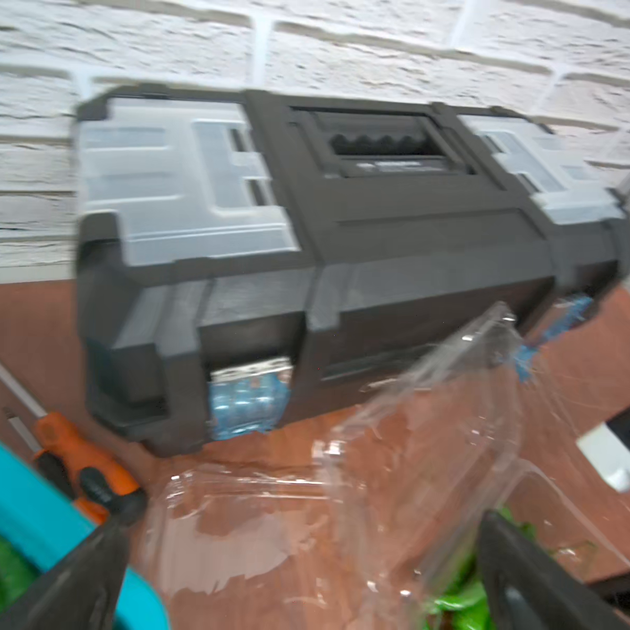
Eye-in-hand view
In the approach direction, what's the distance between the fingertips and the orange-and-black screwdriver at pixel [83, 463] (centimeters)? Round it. Approximately 12 cm.
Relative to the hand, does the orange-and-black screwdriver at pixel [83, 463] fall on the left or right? The answer is left.
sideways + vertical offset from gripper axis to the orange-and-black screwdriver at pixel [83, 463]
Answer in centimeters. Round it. It's 16 cm left and 10 cm down.
